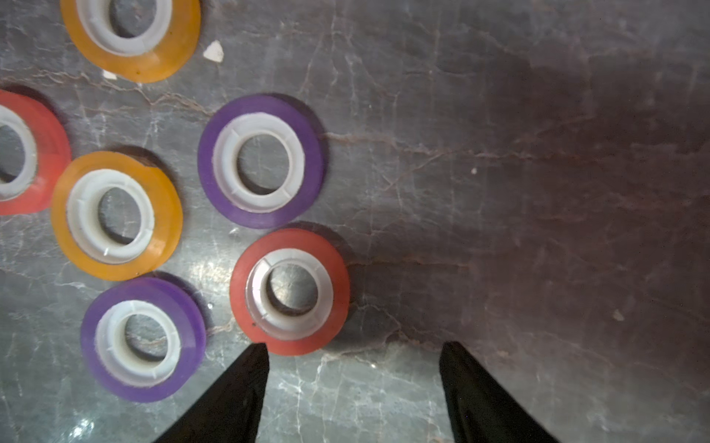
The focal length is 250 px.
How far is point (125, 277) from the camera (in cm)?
11.3
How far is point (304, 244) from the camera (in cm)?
11.4
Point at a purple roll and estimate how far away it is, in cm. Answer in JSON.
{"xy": [141, 380], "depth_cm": 11.8}
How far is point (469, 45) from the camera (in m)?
0.108
